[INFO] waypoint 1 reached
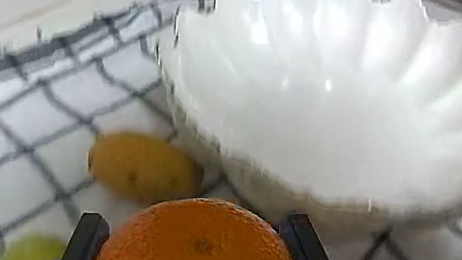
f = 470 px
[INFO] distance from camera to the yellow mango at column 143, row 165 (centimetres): 29.1
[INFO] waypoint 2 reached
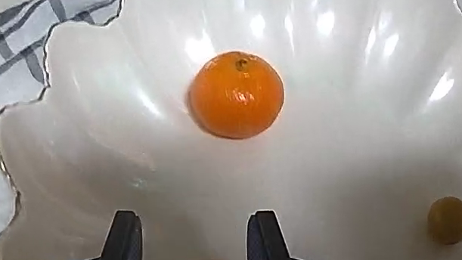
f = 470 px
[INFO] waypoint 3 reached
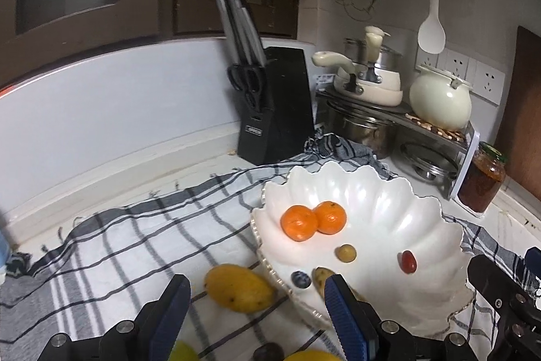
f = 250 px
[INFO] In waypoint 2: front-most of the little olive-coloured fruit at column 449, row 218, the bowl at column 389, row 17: little olive-coloured fruit
